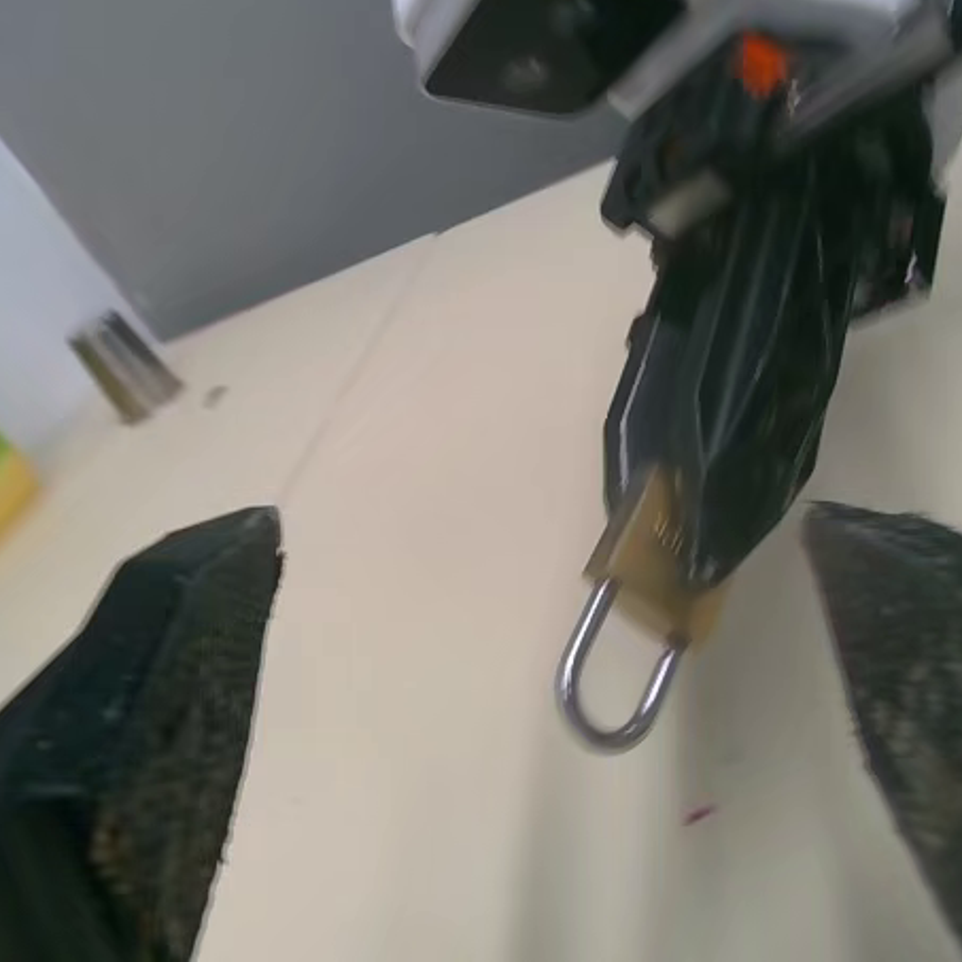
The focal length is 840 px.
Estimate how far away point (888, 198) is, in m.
0.138
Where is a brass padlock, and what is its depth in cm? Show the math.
Location: (633, 568)
Edges: (593, 591), (699, 644)
Apparent size = sqrt((699 - 593)^2 + (644 - 591)^2) = 119 px
Physical size ≈ 1.8 cm
Depth = focal length * physical size / apparent size = 840 * 1.8 / 119 = 12.7 cm
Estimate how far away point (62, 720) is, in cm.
6.1
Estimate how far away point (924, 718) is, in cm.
7.6
